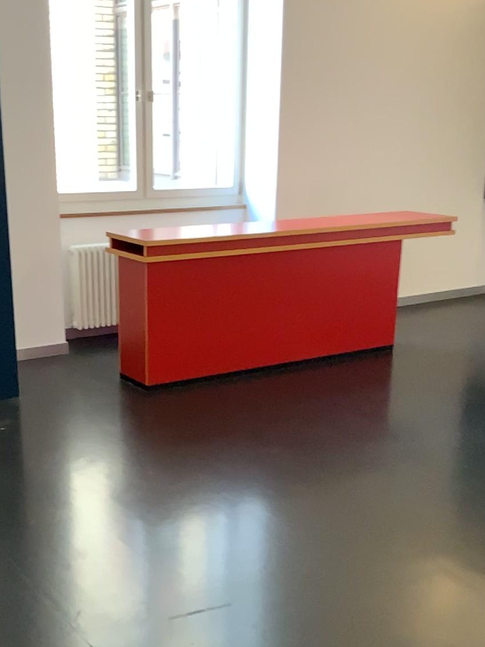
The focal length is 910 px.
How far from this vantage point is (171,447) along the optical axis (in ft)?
14.4

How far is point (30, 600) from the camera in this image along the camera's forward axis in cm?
294

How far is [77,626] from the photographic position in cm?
280

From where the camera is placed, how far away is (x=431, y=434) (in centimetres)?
464

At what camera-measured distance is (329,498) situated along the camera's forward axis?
3.85m

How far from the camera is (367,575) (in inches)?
126

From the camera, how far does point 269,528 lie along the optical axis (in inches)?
140

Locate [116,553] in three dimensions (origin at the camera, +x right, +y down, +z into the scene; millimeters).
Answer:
(-467, 853, 3293)

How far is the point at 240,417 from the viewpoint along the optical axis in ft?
16.0

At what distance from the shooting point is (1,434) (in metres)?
4.48
